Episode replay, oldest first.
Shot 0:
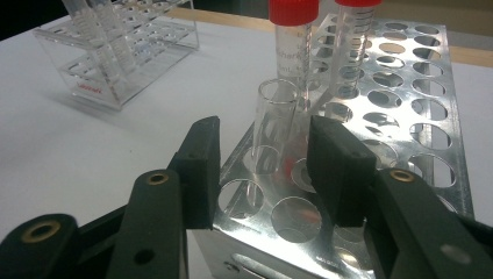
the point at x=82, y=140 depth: 240 mm.
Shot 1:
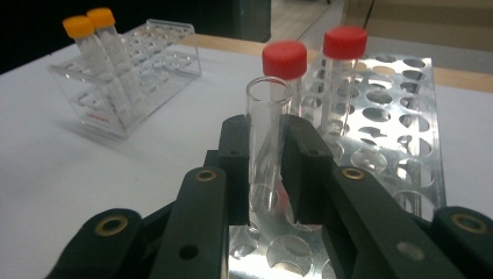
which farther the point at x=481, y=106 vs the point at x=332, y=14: The point at x=332, y=14.
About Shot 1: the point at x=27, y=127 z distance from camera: 307 mm.
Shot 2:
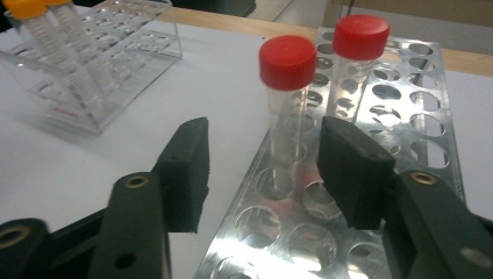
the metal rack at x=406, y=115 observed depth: 152 mm.
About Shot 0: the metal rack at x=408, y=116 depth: 136 mm.
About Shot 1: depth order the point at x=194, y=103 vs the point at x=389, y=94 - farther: The point at x=194, y=103.
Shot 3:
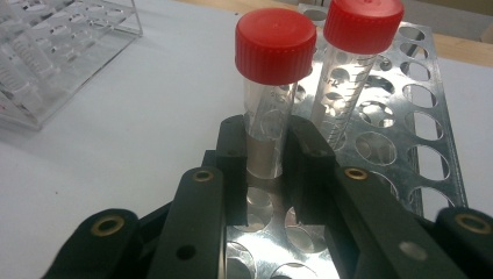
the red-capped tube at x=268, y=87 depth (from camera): 69 mm.
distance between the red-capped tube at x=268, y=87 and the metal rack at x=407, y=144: 89 mm.
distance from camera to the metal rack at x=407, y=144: 120 mm.
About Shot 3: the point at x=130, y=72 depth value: 254 mm.
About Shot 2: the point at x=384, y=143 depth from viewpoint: 139 mm.
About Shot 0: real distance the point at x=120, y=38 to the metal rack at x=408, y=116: 253 mm.
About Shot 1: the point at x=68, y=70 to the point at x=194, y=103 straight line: 138 mm.
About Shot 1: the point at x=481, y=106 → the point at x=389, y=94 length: 197 mm.
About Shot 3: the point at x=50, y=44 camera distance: 201 mm.
